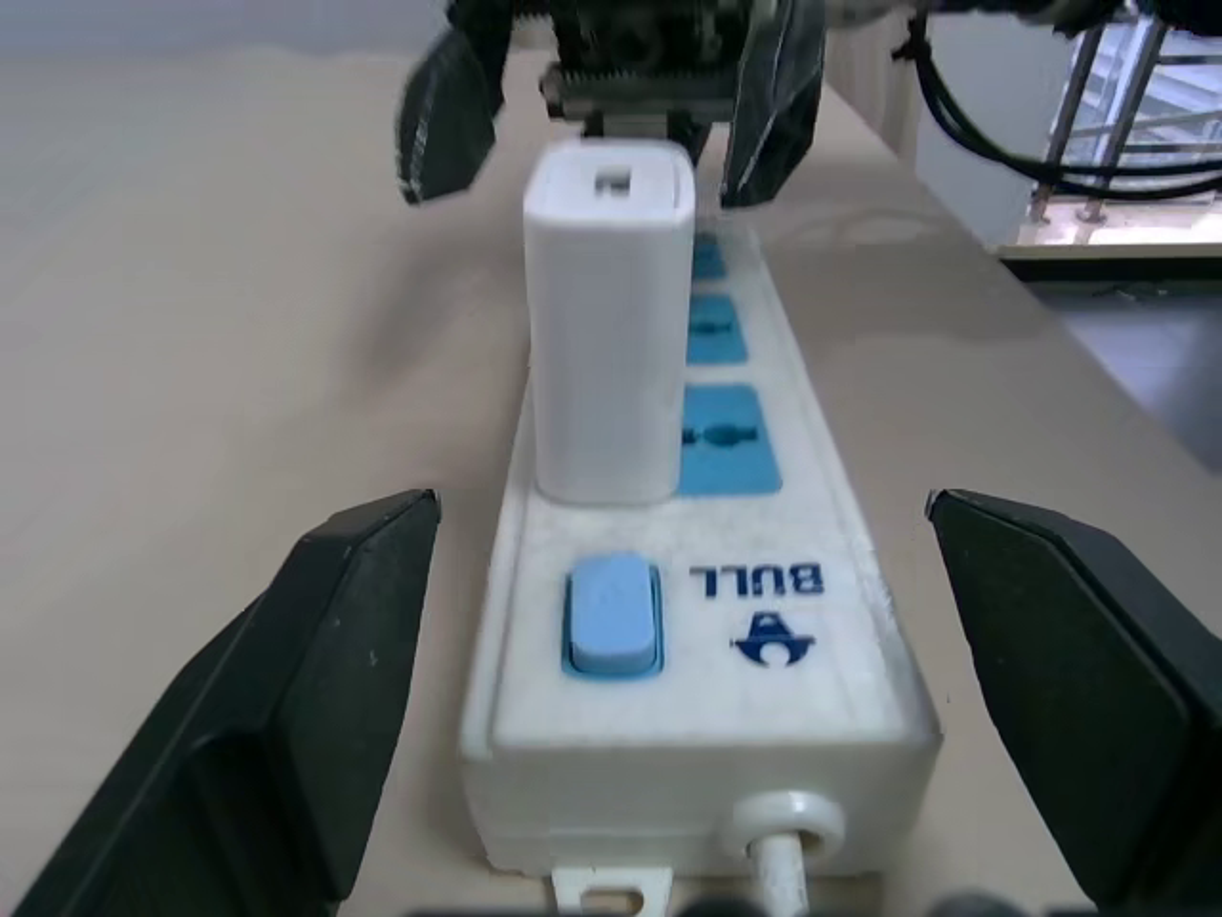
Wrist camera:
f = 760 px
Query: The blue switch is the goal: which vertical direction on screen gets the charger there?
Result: Down.
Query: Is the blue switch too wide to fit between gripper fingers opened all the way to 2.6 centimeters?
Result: No.
